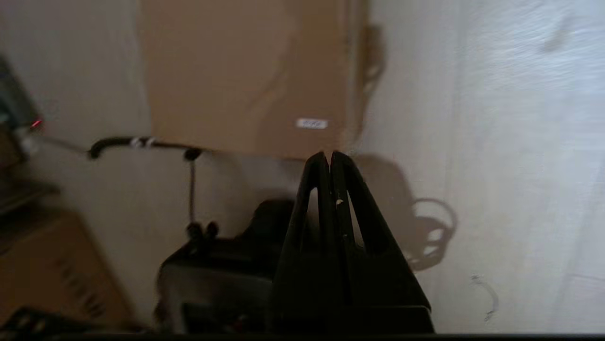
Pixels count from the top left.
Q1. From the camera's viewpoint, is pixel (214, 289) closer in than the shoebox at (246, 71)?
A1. No

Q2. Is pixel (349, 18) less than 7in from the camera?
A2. No

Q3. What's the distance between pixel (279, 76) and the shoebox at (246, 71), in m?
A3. Around 0.051m.

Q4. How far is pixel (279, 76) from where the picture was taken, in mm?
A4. 403mm, roughly.

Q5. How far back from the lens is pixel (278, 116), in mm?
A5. Roughly 426mm.

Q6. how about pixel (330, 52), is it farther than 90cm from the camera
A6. No

